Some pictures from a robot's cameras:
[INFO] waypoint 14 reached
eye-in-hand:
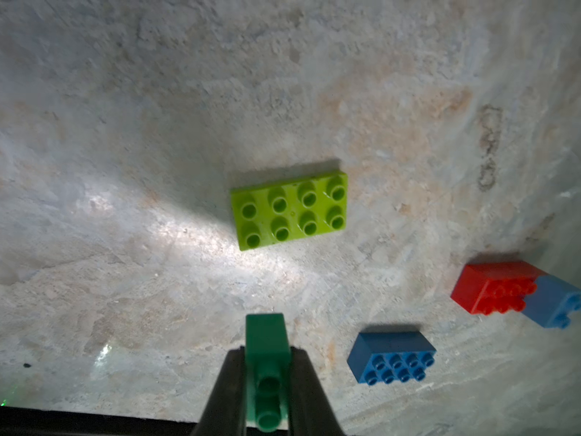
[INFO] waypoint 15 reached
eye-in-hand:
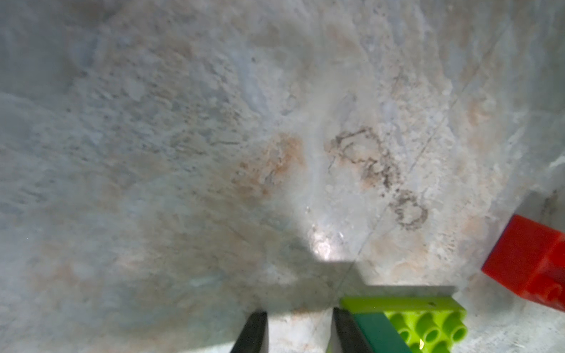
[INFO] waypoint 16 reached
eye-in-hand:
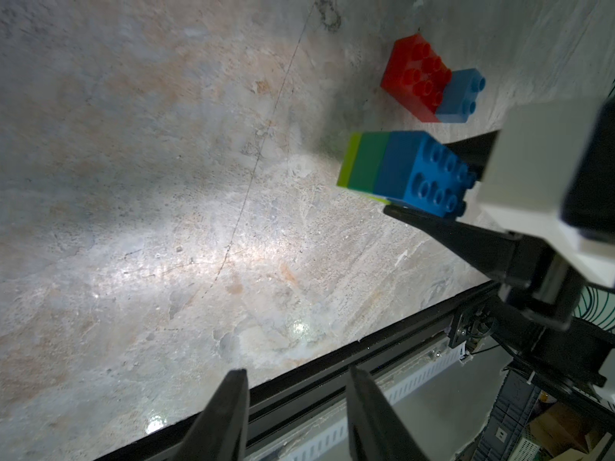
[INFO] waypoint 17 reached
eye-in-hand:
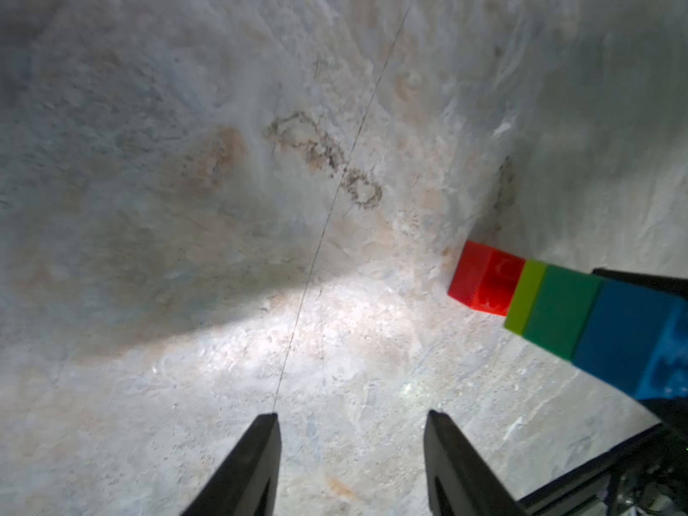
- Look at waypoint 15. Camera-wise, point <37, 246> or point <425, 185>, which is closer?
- point <37, 246>
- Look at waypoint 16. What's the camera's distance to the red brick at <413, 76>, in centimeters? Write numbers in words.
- nineteen centimetres
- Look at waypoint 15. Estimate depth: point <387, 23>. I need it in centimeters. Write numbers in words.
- eight centimetres
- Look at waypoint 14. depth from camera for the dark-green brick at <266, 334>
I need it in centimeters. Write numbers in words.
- nine centimetres
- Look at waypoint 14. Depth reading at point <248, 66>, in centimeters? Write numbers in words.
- eleven centimetres
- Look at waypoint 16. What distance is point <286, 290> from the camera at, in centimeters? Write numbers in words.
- twenty-one centimetres
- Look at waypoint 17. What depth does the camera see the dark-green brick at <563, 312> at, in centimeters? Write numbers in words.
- eleven centimetres
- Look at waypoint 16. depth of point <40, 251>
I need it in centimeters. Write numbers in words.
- twelve centimetres
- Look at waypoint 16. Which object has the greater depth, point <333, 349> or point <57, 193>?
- point <333, 349>
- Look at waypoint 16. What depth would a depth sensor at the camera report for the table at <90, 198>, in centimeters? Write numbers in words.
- twelve centimetres
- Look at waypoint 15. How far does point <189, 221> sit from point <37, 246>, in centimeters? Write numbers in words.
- four centimetres
